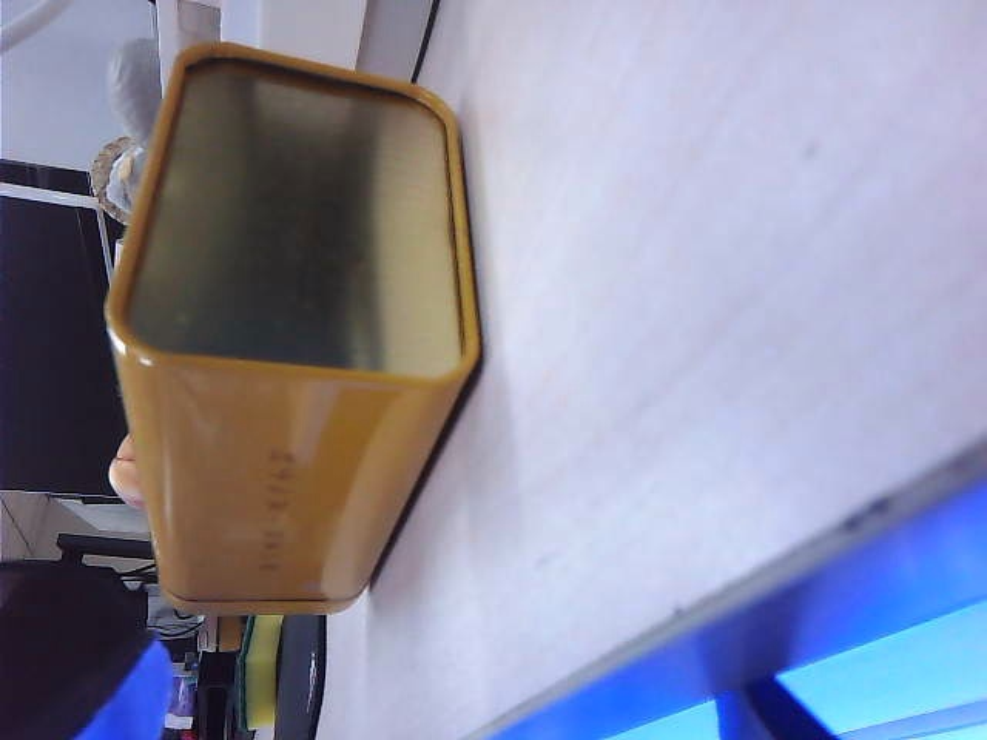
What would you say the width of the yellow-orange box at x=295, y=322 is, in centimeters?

6 centimeters wide.

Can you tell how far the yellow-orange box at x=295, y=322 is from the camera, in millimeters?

Looks like 118 millimeters.

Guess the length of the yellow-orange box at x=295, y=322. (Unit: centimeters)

close to 16 centimeters

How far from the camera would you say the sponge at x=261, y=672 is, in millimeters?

637 millimeters.

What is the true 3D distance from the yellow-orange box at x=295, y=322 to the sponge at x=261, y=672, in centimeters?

Best guess: 62 centimeters.

